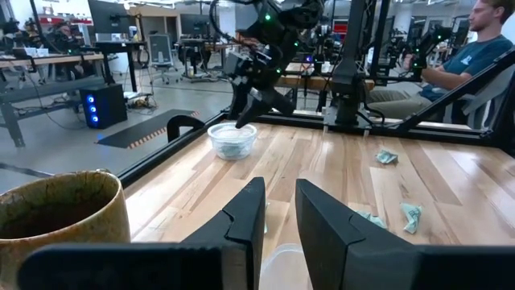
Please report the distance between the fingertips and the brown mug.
From the end effector fingertips to the brown mug it is 250 mm.
